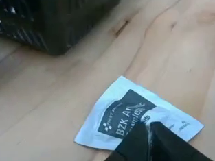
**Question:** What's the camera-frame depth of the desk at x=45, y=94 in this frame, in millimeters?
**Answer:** Close to 114 millimeters.

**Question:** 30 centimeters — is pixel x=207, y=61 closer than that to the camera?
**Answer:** yes

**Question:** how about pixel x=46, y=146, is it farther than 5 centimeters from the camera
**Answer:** yes

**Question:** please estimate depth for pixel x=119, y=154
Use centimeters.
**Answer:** It's about 7.0 centimeters away.

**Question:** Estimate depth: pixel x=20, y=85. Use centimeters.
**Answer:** About 11.8 centimeters.

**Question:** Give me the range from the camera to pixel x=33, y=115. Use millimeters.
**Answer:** Roughly 106 millimeters from the viewpoint.

